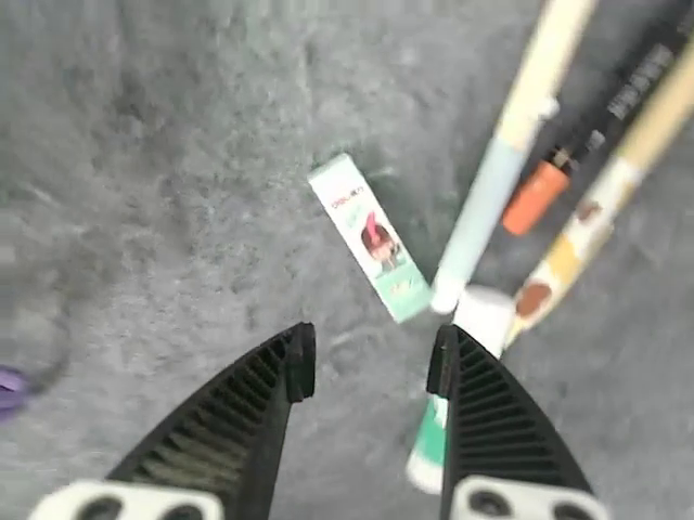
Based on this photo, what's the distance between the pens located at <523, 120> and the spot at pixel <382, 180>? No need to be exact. About 53 mm.
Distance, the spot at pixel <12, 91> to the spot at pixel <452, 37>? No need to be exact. About 153 mm.
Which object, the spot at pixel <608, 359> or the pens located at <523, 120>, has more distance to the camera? The spot at pixel <608, 359>.
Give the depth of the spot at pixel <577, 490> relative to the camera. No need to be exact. About 77 mm.
